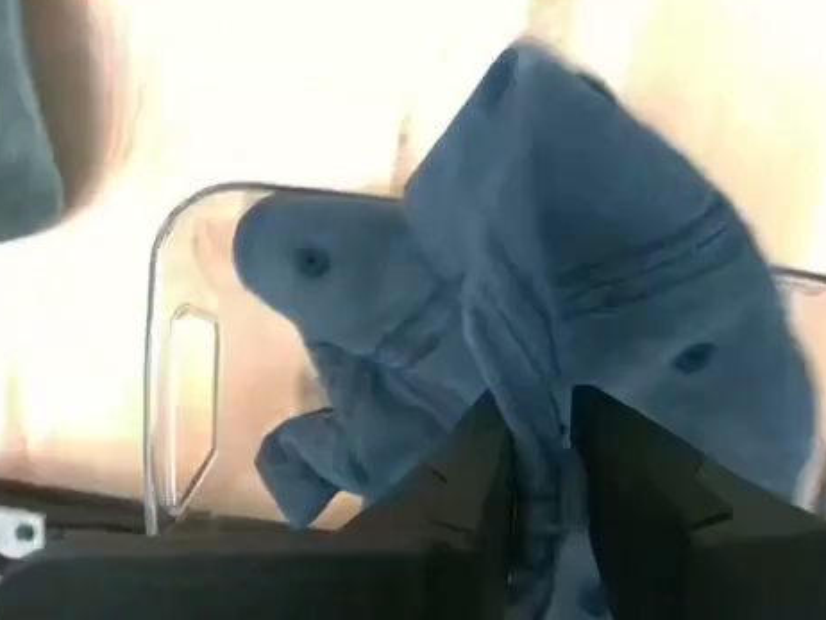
> Tell me the sideways distance I'd have to cover to line up with the blue hat at (583, 317). (in centimeters) Return JSON. Positive means right.
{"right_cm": 1.2}
> Based on the wrist camera, what up or down move of the end effector aligns it with the blue hat at (583, 317), in centimeters? Return JSON. Use signs: + is down.
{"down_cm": -1.1}
> how much further does the gripper need to advance to be level with the blue hat at (583, 317)
(in centimeters) Return JSON.
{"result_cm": 1.8}
